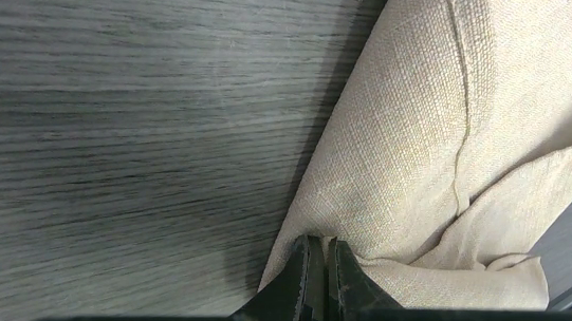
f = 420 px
The left/right gap between the gripper fingers and the cloth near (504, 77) measures 7.9cm to the right.
To be level with the cloth, the gripper must still advance 7.3cm.
